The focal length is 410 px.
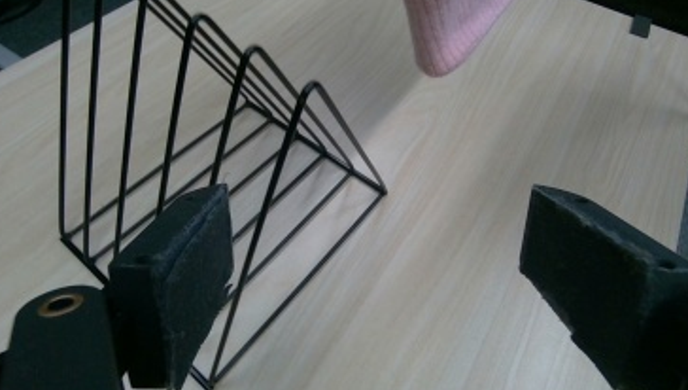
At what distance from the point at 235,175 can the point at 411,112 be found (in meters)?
0.178

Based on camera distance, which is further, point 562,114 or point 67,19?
point 562,114

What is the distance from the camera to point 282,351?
0.271 metres

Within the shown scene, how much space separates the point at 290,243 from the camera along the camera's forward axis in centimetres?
31.4

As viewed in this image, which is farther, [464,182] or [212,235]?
[464,182]

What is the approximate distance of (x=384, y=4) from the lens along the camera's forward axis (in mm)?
500

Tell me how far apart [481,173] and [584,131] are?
12.9 centimetres

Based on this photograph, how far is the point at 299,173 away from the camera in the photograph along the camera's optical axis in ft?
1.152

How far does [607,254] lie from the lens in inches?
2.88

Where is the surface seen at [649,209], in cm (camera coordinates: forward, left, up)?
(35.5, -26.5, -1.2)

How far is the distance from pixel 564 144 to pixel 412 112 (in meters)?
0.147

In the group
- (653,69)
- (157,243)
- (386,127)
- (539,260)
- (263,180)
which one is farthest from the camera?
(653,69)

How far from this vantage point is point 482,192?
353mm

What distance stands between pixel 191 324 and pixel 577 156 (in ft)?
1.310

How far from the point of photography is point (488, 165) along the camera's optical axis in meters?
0.369

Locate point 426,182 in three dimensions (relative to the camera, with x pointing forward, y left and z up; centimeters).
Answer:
(35.4, -7.1, 1.1)

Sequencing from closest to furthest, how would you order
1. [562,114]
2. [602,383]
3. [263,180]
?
[602,383] < [263,180] < [562,114]

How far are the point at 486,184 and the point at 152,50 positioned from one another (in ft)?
1.200

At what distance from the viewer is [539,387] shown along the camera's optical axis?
27.0 cm

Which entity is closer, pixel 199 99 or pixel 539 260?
pixel 539 260

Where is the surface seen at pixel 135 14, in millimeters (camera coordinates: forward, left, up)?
(461, 239, 207)

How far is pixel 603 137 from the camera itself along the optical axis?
0.399 metres
